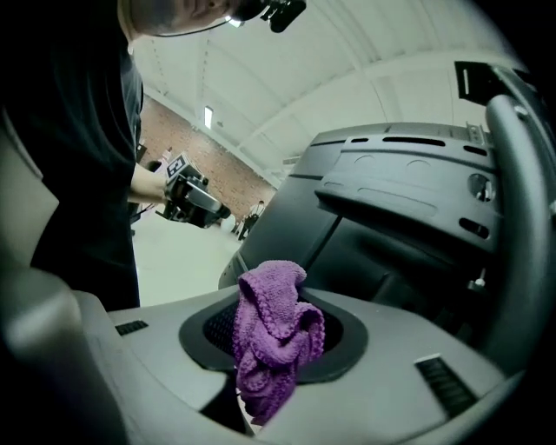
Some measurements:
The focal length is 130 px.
Out of the cloth at pixel (274,335) and the point at (159,182), which one is the farther away?

the point at (159,182)

Determine whether the point at (236,106) is positioned farther from the camera than the point at (226,302). Write 1 for yes and 0 for no.

1

Of the point at (184,198) and the point at (178,268), which is a longer way from the camera?

the point at (178,268)

In three-dimensional space, how far apart are the cloth at pixel (274,335) and the point at (214,262) in cm? Roughly is fine.

roughly 271cm

Which of the point at (229,243) or the point at (214,262) is the shorter distance from the camera?

the point at (214,262)

Estimate, in the real 3D scene, the distance from the point at (229,243) to the point at (236,106). In cm, please. Roughly is fine.

roughly 361cm

The point at (178,268) to the point at (159,182), how far in cm? Roughly is fine.

roughly 189cm

